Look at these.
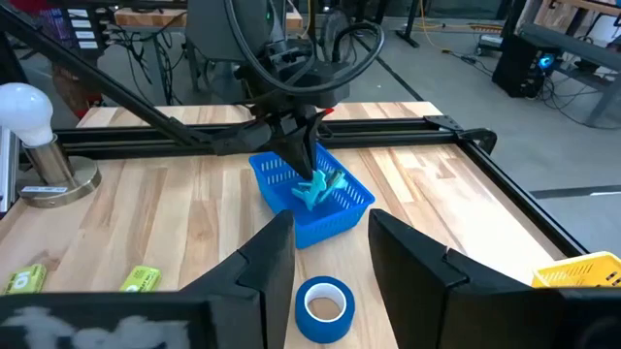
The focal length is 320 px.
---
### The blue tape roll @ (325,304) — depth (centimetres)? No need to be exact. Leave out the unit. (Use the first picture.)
34

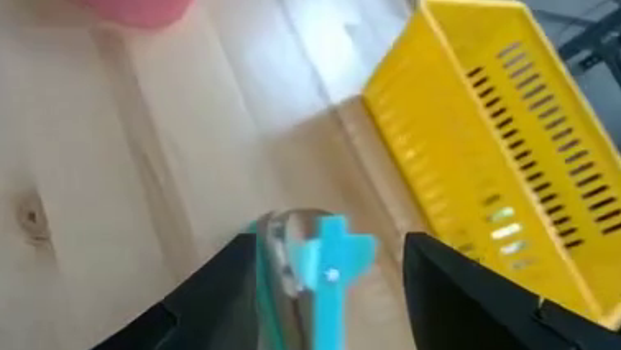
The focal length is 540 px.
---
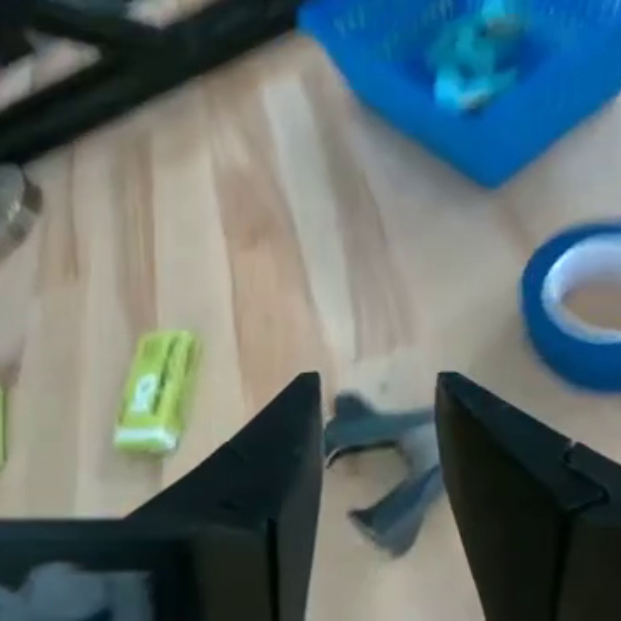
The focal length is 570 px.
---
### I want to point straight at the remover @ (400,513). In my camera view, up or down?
down

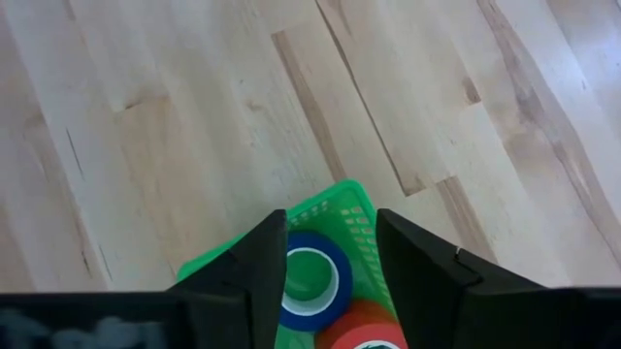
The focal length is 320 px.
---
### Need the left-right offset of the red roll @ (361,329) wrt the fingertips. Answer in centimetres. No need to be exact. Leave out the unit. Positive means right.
2

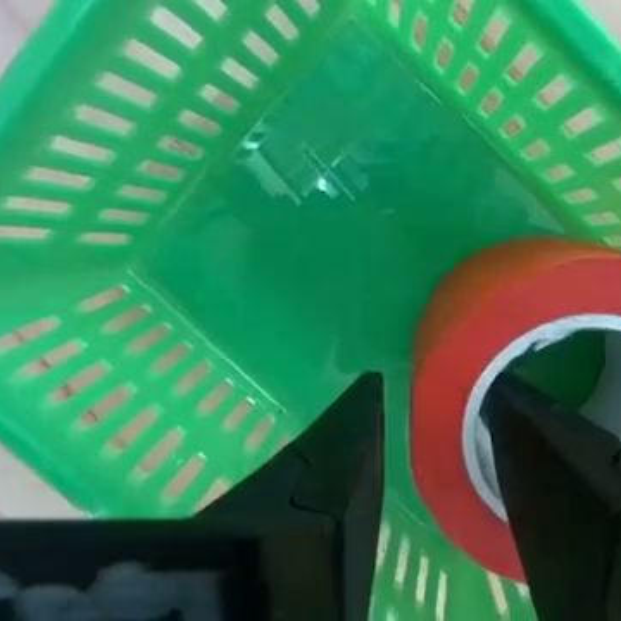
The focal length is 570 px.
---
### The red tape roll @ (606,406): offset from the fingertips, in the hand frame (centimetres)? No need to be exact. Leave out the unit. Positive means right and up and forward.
[4, -1, 2]

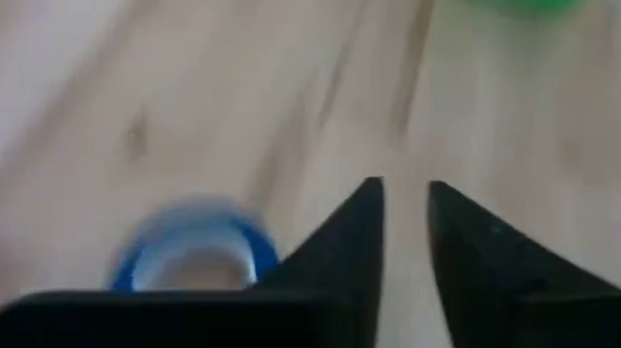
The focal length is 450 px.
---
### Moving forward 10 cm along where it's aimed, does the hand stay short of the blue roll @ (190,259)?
No.

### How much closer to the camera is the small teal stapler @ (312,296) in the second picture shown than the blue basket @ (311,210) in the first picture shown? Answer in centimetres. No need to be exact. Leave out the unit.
28

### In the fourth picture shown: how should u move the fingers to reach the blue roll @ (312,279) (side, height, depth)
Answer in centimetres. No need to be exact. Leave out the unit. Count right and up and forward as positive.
[-1, -9, 9]

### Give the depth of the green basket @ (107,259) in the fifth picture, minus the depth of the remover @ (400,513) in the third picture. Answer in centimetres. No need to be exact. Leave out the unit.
-6

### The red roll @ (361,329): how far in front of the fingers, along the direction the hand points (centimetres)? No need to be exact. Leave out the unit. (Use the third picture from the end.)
4

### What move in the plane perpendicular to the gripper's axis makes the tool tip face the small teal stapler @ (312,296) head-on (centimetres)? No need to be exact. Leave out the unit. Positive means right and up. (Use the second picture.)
[0, -3]

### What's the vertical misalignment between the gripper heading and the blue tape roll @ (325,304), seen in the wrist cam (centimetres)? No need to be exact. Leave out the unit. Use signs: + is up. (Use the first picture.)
-20

